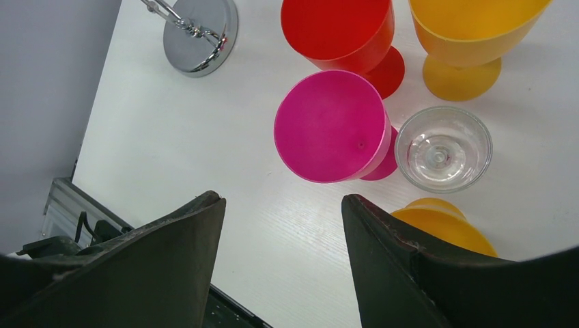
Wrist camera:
How far away does the yellow goblet seen at 469,30 sit from the point where this was shot?
A. 239 mm
B. 117 mm
C. 82 mm
D. 167 mm
A.
the pink cup seen at 334,132 less than 100 mm from the end effector fingertips
A. Yes
B. No
B.
Is the red cup seen at 339,32 less than 300 mm away from the gripper tips or not?
A. Yes
B. No
A.
